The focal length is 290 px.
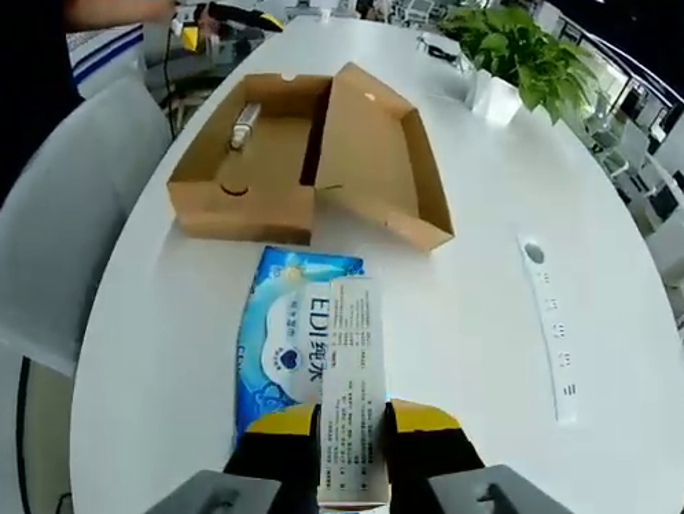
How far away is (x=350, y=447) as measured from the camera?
0.304 feet

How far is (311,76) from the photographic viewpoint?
16.45 inches

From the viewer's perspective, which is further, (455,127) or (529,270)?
(455,127)

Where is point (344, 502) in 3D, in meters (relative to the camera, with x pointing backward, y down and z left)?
(-0.077, 0.088, 0.000)

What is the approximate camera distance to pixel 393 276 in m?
0.322

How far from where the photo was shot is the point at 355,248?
339 millimetres

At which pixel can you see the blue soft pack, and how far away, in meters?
(293, 364), 0.220 meters

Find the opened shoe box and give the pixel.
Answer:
(311, 158)

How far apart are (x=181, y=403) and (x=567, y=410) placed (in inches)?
17.34

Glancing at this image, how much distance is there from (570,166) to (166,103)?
2560 millimetres

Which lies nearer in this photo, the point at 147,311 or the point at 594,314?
the point at 147,311

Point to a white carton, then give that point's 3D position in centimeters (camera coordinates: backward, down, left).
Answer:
(355,392), at (-11.2, 5.6, -0.5)

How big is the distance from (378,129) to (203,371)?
1.301 ft

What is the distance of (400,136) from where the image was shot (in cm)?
45.0

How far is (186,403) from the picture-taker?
0.220 m

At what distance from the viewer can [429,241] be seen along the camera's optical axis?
0.312 meters

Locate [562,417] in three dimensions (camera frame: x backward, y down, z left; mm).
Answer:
(-236, 191, -270)

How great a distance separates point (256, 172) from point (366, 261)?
20.7 cm

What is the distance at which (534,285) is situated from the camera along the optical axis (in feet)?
1.118

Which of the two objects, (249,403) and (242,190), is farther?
(242,190)
